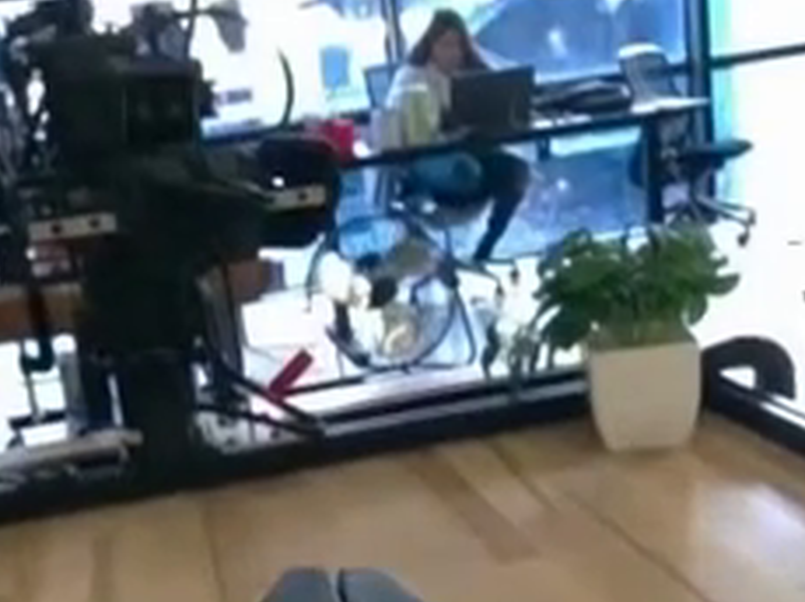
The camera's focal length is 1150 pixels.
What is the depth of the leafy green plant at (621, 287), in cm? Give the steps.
Real span ~ 11.5 cm
Edges: (535, 305), (727, 267)
Apparent span = sqrt((727 - 535)**2 + (305 - 267)**2) = 196 px
Depth = focal length * real span / apparent span = 1150 * 11.5 / 196 = 67.5 cm
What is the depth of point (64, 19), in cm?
63.1
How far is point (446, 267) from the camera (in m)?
4.460
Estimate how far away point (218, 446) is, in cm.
78.9
